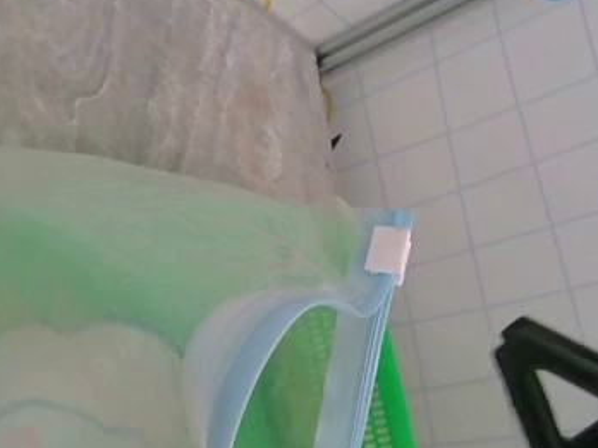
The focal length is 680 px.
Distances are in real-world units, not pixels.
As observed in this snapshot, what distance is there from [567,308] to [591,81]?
24.1 centimetres

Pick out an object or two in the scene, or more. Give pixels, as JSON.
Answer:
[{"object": "small white slider", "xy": [392, 246]}, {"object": "clear bag", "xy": [24, 428]}]

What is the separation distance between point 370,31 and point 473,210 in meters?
0.266

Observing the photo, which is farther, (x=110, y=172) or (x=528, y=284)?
(x=528, y=284)

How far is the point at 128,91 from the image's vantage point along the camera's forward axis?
0.527 metres

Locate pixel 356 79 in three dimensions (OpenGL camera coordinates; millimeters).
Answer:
(72, 186, -919)

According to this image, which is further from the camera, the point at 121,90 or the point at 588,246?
the point at 588,246

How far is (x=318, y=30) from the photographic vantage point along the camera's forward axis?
0.895 m

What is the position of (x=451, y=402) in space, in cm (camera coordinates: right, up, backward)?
(16.9, -20.1, -76.6)

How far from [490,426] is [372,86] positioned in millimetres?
443

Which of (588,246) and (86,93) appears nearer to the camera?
(86,93)

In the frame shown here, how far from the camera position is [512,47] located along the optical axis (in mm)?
819

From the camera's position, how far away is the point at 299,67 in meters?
0.816

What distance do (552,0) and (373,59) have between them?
21.3cm

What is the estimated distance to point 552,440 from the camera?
0.247 metres

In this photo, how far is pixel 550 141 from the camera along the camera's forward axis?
77.5 cm

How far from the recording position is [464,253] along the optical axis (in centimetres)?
79.7

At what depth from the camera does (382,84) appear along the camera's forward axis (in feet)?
2.944
